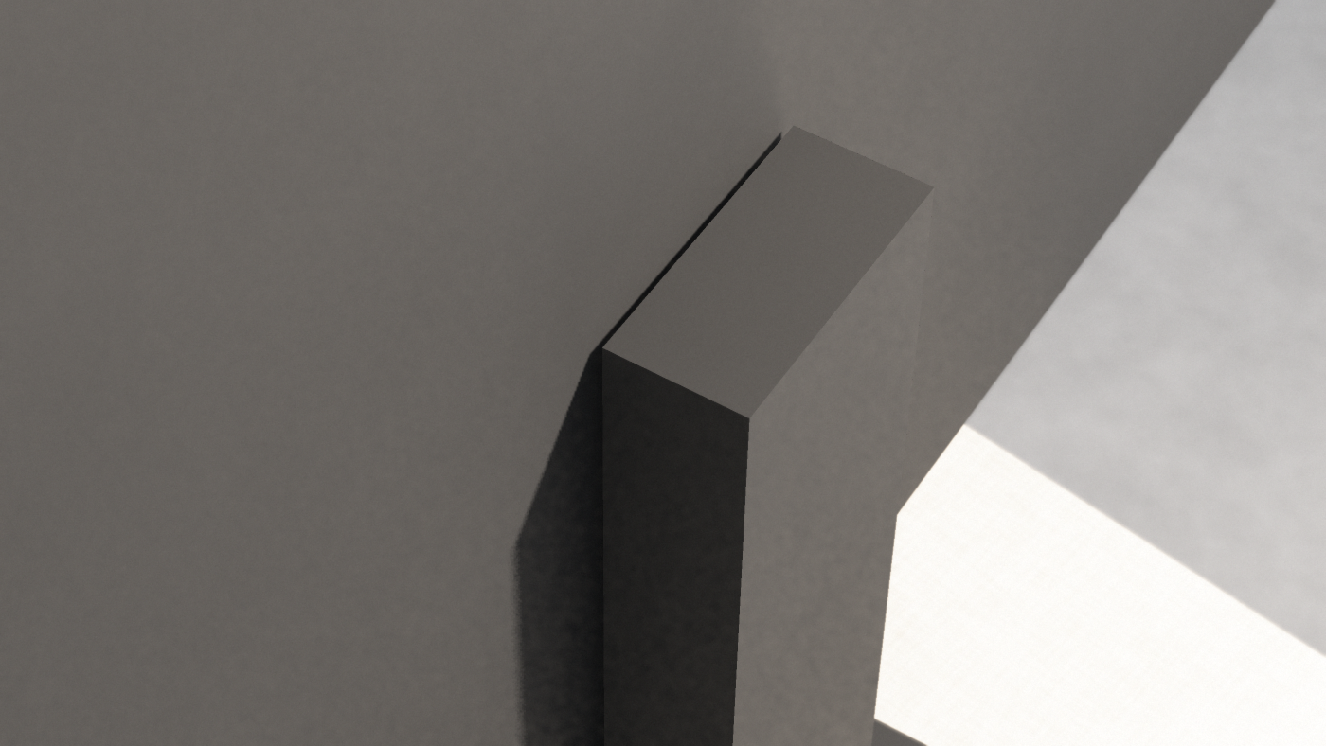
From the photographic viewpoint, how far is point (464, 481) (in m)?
0.420

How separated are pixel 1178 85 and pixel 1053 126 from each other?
8.7cm

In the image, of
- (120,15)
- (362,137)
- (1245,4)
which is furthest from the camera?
(1245,4)

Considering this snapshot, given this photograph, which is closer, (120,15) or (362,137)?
(120,15)

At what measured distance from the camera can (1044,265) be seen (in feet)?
2.119

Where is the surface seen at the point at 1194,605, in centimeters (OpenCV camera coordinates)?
(13.4, 5.8, 76.0)

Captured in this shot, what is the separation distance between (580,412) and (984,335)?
0.647 feet

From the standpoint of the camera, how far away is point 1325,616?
1906 millimetres

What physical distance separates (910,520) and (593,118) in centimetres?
38.4

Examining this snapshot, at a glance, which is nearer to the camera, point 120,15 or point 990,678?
point 120,15

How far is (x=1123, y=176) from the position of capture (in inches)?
26.53

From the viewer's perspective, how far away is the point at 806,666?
513mm

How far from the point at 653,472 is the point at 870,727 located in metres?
0.134

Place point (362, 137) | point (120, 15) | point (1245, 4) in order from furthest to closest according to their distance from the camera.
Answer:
point (1245, 4), point (362, 137), point (120, 15)

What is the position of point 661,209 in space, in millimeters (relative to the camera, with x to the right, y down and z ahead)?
(0, -24, 442)

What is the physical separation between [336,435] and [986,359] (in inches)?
11.04

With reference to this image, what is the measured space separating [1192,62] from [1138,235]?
1.453m

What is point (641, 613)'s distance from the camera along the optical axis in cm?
48.2

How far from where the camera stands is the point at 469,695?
45.6 cm

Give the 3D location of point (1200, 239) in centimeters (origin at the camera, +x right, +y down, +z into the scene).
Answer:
(37.7, -9.4, 212.1)

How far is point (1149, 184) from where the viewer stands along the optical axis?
7.074 feet

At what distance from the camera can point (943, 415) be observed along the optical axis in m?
0.626

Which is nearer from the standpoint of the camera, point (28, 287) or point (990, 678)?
point (28, 287)
